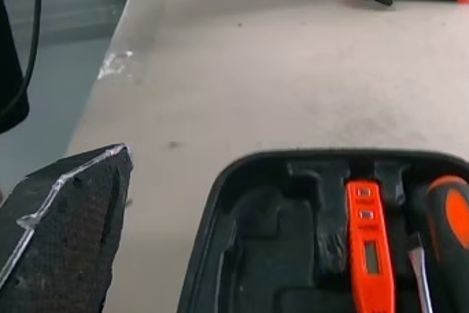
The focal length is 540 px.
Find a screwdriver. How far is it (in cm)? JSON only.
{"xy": [373, 286], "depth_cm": 22.2}
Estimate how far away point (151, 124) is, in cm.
33.3
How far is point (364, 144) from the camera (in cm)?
31.3
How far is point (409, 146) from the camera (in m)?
0.311
